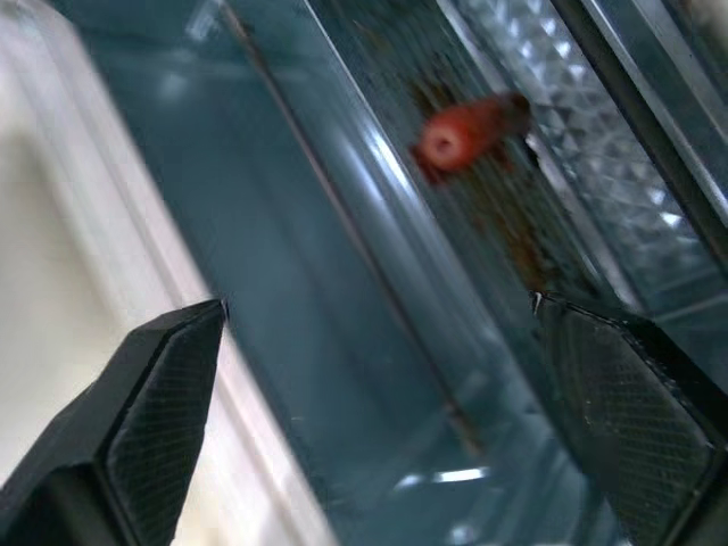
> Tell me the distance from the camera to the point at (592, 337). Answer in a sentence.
Measured from the camera, the point at (592, 337) is 3.2in away.
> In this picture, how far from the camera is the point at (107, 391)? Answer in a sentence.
Seen from the camera, the point at (107, 391) lies at a depth of 2.5in.
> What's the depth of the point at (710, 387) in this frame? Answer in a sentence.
The distance between the camera and the point at (710, 387) comes out to 2.5in.
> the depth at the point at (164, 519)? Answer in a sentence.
The depth of the point at (164, 519) is 2.7in.
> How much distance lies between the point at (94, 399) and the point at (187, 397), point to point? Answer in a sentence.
The distance from the point at (94, 399) to the point at (187, 397) is 0.7in.
